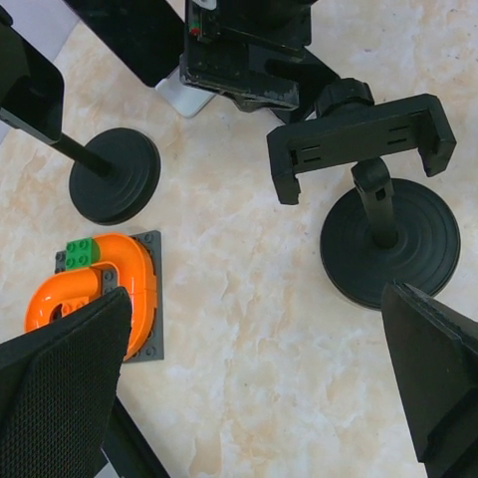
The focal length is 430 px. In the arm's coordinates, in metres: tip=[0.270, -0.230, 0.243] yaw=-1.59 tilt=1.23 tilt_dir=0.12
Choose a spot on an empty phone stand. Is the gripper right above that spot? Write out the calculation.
Empty phone stand: at (360, 134)
Going straight down, the gripper lands at: (362, 348)
Gap right in the image ≈ 0.036 m
Gap up in the image ≈ 0.068 m
Image right, in the arm's axes = (cos(yaw), sin(yaw)) = (cos(-1.59), sin(-1.59)) = (-0.019, -1.000)
Image up, in the arm's axes = (-sin(yaw), cos(yaw)) = (1.000, -0.019)
Move = gap right × image right + gap up × image up = 0.036 × (-0.019, -1.000) + 0.068 × (1.000, -0.019) = (0.067, -0.037) m
Target = tip + move = (0.270, -0.230) + (0.067, -0.037) = (0.337, -0.267) m
Distance to move = √(0.067² + (-0.037)²) = 0.077 m
Lined up (within 0.02 m)? 0.077 ≥ 0.02, so no
